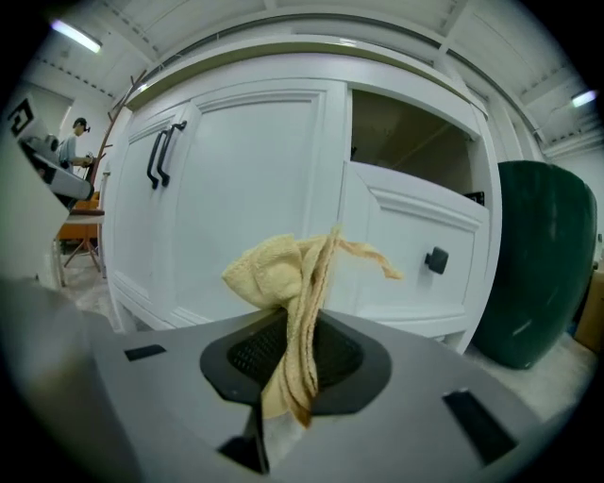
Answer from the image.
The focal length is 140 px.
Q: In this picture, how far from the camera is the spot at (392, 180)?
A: 15.4 centimeters
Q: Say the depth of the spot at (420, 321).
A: 15.5 centimeters
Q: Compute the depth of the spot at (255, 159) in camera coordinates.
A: 16.8 centimeters
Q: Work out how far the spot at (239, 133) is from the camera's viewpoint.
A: 16.7 centimeters
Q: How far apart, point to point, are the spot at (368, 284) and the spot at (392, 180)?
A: 13.3 centimeters
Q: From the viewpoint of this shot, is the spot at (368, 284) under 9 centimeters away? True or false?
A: false
